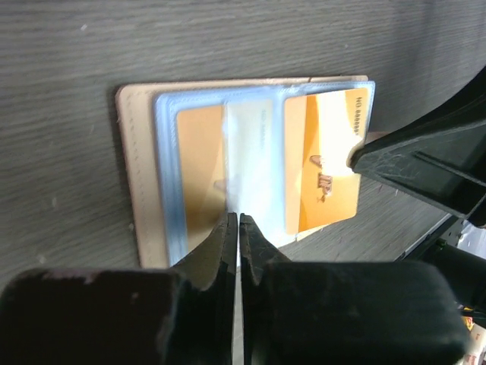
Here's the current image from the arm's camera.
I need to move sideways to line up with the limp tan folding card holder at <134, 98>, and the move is 0.038 metres to the left.
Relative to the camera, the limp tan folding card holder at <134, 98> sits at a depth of 0.113 metres.
